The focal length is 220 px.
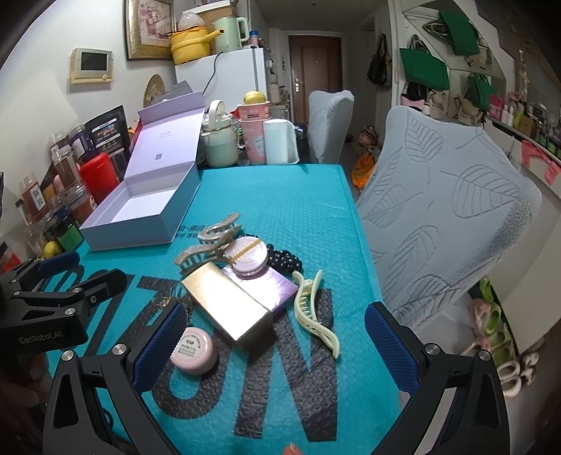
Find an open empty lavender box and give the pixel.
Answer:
(140, 214)

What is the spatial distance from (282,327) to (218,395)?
98 mm

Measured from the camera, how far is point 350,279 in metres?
0.252

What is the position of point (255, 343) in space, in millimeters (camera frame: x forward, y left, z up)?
(201, 21, -107)

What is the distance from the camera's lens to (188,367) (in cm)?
16.3

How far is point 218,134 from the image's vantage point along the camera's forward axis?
0.508 m

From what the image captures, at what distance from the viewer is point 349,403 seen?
138mm

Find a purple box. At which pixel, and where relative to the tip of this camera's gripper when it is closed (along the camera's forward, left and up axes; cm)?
(277,287), offset (10.9, 0.0, -1.8)

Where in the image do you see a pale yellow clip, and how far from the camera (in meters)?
(311,313), 0.206 meters

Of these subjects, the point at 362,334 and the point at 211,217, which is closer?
the point at 362,334

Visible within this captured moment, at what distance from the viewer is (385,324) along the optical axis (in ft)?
0.274

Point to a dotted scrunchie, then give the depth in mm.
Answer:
(286, 261), 262 mm

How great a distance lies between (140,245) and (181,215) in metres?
0.098

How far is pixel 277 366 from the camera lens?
0.180 metres

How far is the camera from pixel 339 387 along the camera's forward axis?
153 mm

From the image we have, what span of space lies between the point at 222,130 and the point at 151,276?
41.3 centimetres

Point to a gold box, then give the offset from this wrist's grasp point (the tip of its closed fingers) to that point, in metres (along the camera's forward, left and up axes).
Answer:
(228, 308), offset (0.066, 0.046, -0.030)

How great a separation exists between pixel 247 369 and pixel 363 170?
2.016 m

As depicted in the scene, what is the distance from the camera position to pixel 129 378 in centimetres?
5.0

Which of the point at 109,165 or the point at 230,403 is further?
the point at 109,165

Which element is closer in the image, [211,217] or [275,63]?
[211,217]

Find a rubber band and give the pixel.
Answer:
(246, 250)

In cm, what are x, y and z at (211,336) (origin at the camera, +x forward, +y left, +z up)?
(20.9, 7.0, -10.5)
